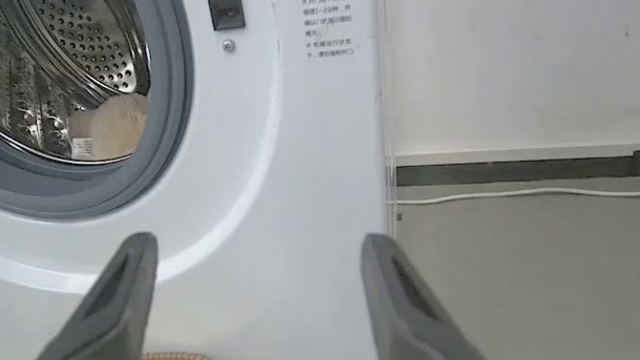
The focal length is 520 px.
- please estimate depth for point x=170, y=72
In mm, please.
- ~370 mm
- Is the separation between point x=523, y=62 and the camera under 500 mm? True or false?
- false
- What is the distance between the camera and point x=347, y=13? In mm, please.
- ~320 mm
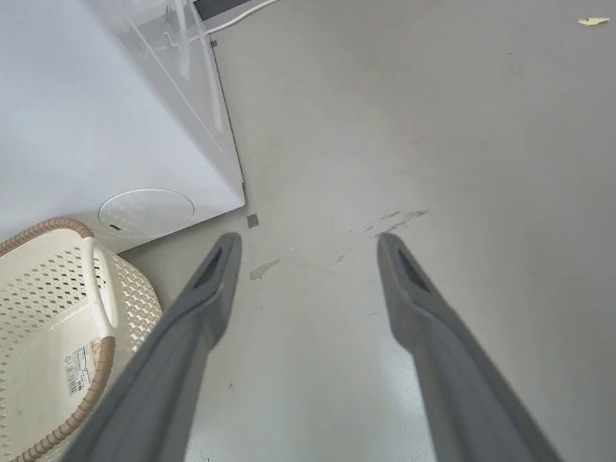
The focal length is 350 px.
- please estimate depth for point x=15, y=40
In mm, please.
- ~218 mm
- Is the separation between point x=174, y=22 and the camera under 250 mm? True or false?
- false
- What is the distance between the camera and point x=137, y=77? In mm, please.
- ~270 mm
